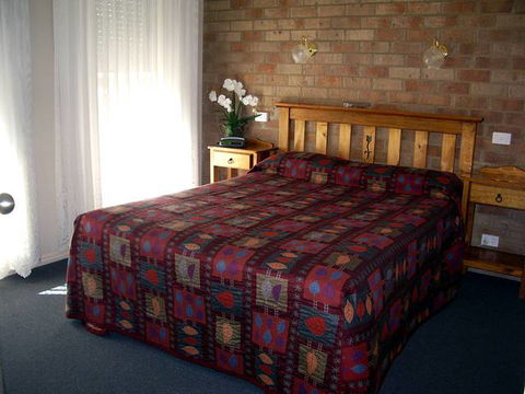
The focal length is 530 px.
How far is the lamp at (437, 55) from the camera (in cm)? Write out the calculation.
Edge pixels: (445, 45), (426, 67)
Physical size ≈ 18.9 cm
Apparent size = √((445 − 426)² + (67 − 45)²) = 29 px
Distance from the camera = focal length × physical size / apparent size = 530 × 18.9 / 29 = 345.4 cm
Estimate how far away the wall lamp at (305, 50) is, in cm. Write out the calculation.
Edge pixels: (312, 42), (295, 63)
Physical size ≈ 20.5 cm
Apparent size = √((312 − 295)² + (63 − 42)²) = 27 px
Distance from the camera = focal length × physical size / apparent size = 530 × 20.5 / 27 = 402.4 cm
